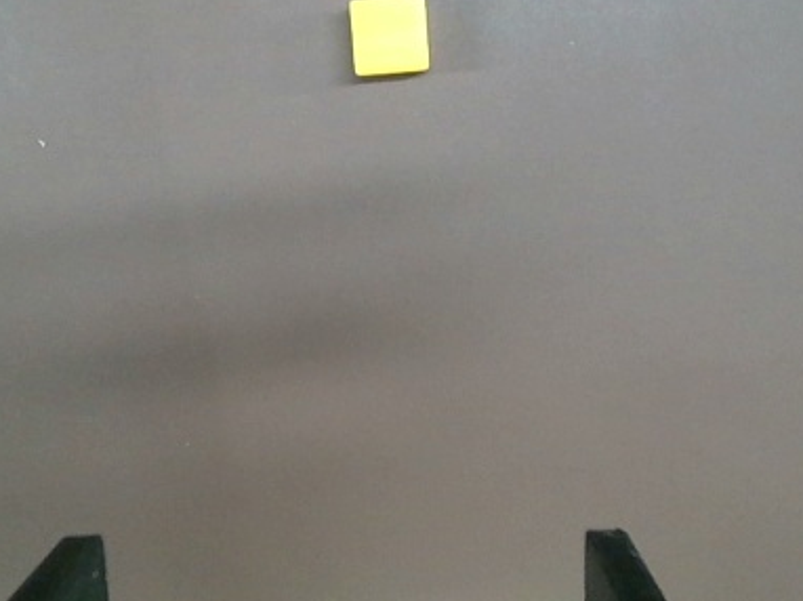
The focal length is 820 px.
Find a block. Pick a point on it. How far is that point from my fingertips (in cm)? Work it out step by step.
Where the fingertips would meet: pixel (346, 545), depth ≈ 16.4 cm
Block: pixel (389, 36), depth ≈ 54.8 cm
Ahead = object depth − fingertip depth = 54.8 − 16.4 = 38.4 cm
Right of the fingertips ≈ 0.4 cm
Down from the fingertips ≈ -20.3 cm
Straight-line distance = √(ahead² + right² + down²) = √(38.4² + 0.4² + (-20.3)²) = 43.4 cm
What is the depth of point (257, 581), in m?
0.691
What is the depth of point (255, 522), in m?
0.678
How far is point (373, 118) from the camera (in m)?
0.593
